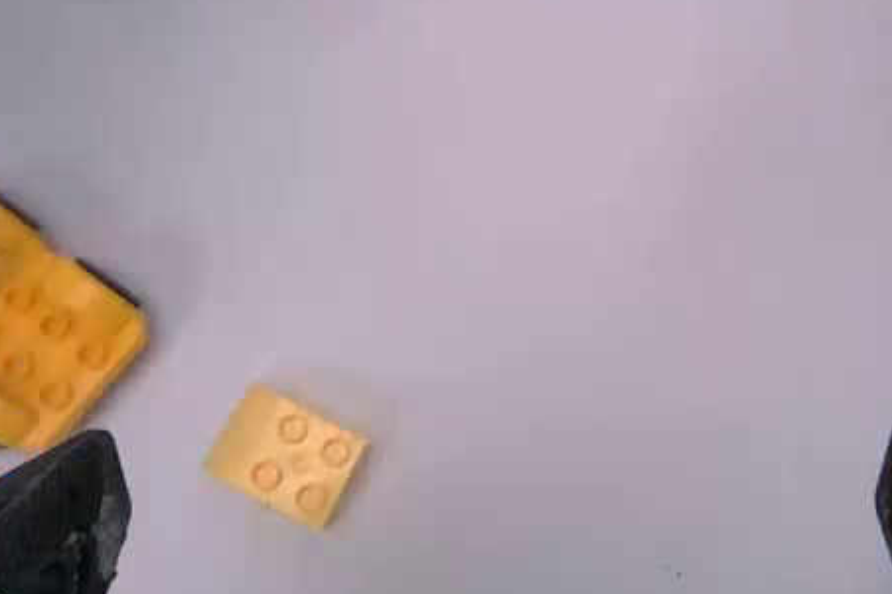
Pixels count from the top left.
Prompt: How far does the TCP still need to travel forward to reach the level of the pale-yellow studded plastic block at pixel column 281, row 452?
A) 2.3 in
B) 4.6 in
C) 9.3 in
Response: B) 4.6 in

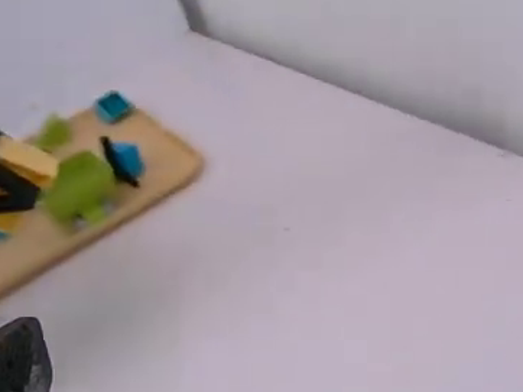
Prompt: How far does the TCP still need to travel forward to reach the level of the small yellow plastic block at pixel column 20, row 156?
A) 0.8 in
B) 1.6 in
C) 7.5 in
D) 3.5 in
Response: C) 7.5 in

